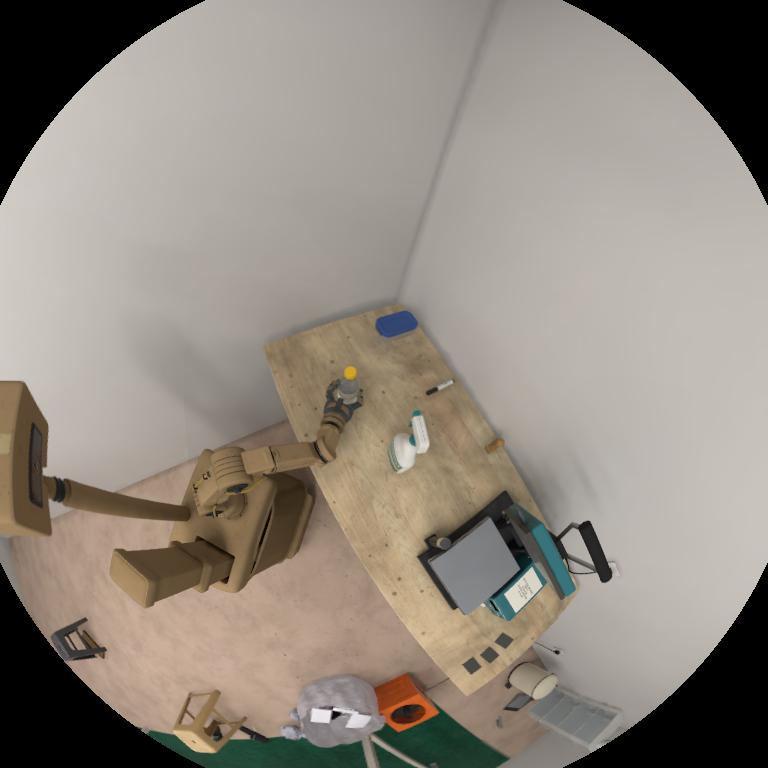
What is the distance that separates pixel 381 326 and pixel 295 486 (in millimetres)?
858

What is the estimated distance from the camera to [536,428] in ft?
2.43

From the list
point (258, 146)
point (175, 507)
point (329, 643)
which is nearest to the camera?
point (258, 146)

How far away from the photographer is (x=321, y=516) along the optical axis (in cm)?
143.1

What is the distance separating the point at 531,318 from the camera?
626 mm

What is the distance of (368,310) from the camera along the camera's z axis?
116.9 cm

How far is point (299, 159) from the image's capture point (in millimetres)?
443

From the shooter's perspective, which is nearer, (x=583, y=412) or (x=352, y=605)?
(x=583, y=412)

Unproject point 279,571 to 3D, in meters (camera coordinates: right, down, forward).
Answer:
(-0.651, 1.168, 1.196)

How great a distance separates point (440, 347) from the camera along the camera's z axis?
106.2 centimetres

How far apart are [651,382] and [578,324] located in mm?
242

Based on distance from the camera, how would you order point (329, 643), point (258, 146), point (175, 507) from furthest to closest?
point (329, 643), point (175, 507), point (258, 146)

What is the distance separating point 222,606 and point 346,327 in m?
1.90

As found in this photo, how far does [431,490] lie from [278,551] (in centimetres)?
76.4

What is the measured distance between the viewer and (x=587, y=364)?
1.680 ft

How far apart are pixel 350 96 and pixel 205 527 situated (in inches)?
49.56

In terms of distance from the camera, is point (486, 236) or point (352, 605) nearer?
point (486, 236)

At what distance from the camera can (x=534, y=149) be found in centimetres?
35.8

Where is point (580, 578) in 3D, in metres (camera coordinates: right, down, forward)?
(0.846, 0.837, 0.631)

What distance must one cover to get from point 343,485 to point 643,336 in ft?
2.95

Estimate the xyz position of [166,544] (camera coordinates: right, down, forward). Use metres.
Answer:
(-1.504, 1.110, 1.050)

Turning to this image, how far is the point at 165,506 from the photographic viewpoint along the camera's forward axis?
1.499 ft

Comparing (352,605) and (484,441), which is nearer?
(484,441)
